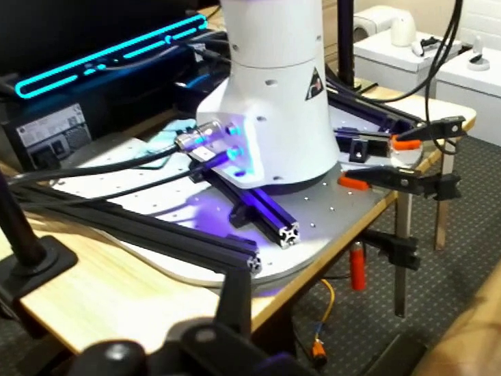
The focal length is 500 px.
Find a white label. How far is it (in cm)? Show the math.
Pixel: (63, 119)
Opposite edges: (20, 138), (82, 113)
Apparent size = √((82 − 20)² + (138 − 113)²) = 67 px
Actual size ≈ 9.7 cm
Depth = focal length × actual size ÷ apparent size = 500 × 9.7 ÷ 67 = 72.4 cm
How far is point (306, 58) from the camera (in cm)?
54.8
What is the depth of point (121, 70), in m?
0.81
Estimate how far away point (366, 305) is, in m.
1.46
